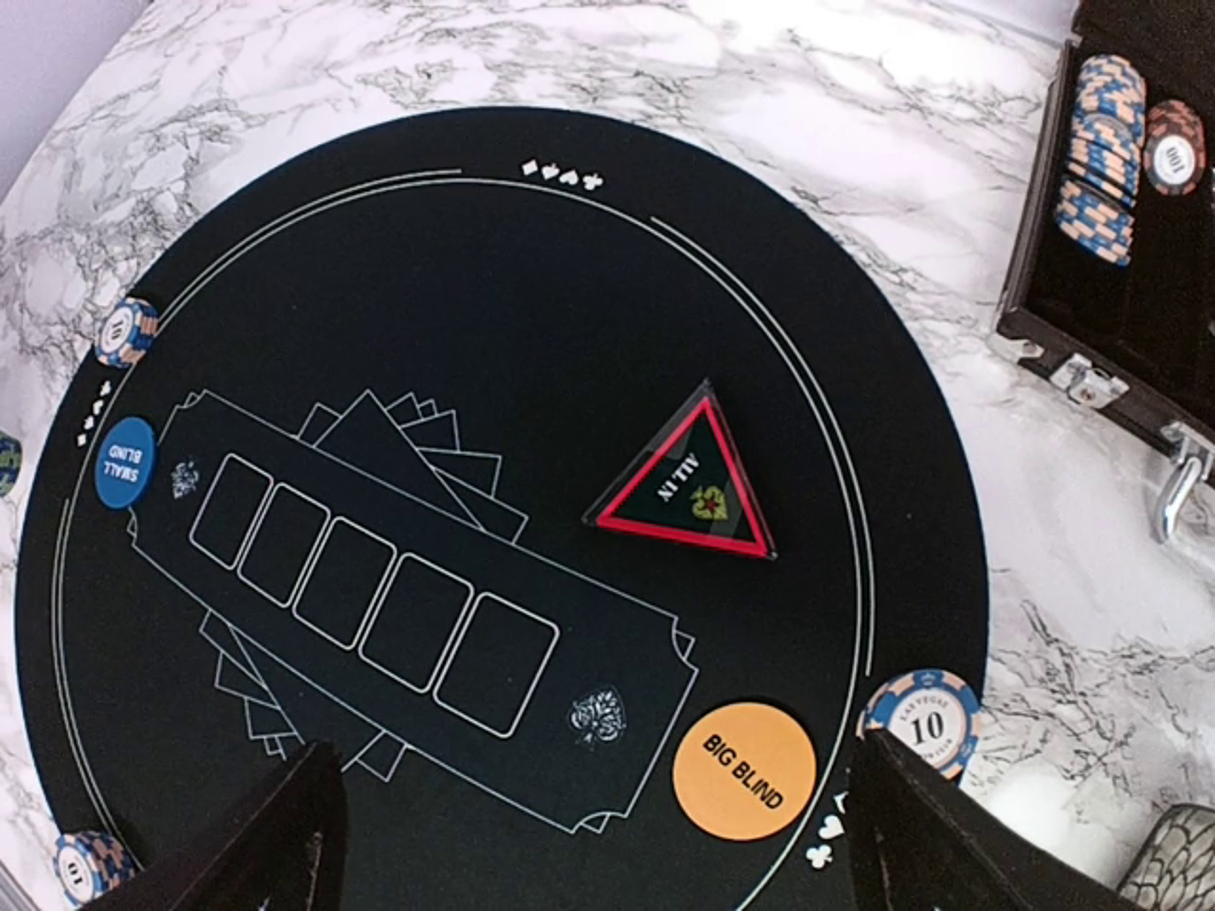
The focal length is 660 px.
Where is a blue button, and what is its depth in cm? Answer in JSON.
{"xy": [128, 450], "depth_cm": 28.0}
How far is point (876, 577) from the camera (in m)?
0.214
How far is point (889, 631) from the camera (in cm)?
20.8
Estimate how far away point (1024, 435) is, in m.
0.221
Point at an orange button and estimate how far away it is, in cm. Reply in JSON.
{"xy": [745, 760], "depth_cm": 20.1}
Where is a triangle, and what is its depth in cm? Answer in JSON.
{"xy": [686, 492], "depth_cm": 22.9}
